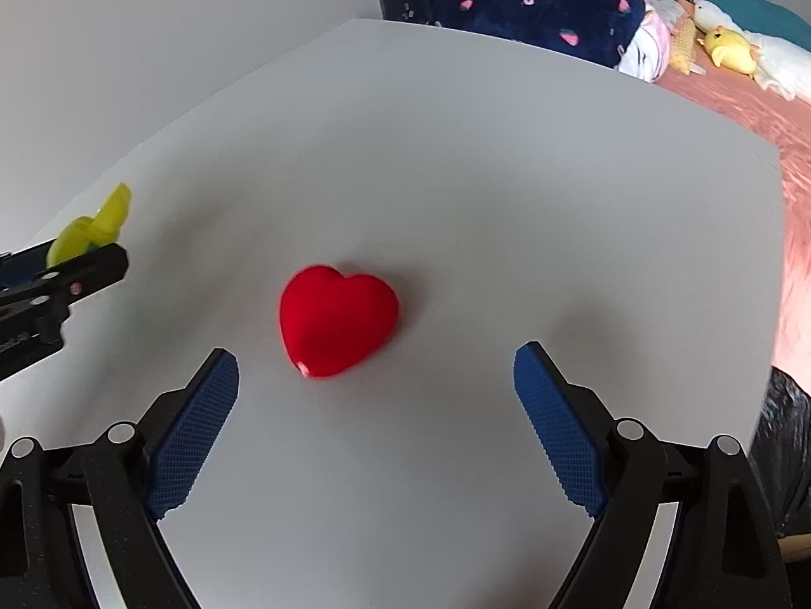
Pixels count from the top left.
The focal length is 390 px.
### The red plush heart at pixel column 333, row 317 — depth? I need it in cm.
about 14.1 cm

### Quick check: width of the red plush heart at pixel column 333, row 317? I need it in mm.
about 45 mm

